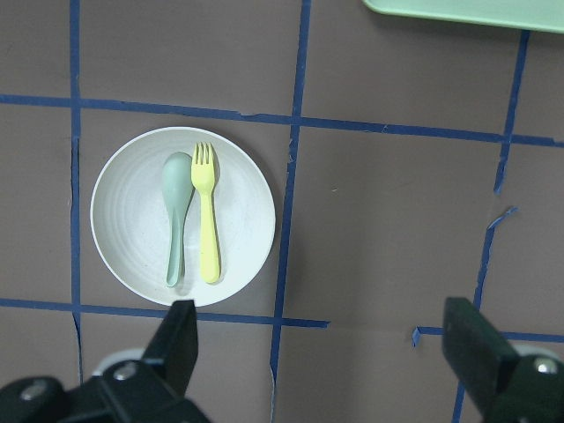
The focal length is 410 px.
Prompt: Give the along-axis distance from the fingertip plane to the plate at x=128, y=211. Give it in cm. Round it. Write numbers in words.
Response: Twenty-nine centimetres.

Prompt: lateral offset of the fork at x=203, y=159 from the gripper fingers? Give it in cm. Round it. Write numbers in words.
Response: Left: eleven centimetres.

Prompt: In gripper terms, how much left/right and up/down until the tool tip points at the grey-green spoon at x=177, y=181? Give it in cm. Round it. Write numbers in words.
Response: Left: fourteen centimetres; up: one centimetre.

Prompt: Which way to the plate at x=128, y=211 from the tool tip, left or right?
Response: Left.

